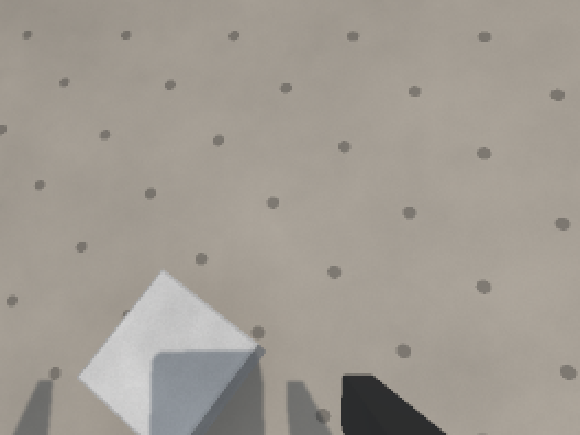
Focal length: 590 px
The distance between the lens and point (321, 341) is 0.261 m.
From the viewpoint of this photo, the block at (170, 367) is 0.227 m away.
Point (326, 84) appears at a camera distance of 0.299 m.
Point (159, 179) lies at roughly 0.288 m from the camera.
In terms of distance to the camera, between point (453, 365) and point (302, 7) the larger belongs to point (302, 7).
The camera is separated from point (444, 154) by 0.284 m.
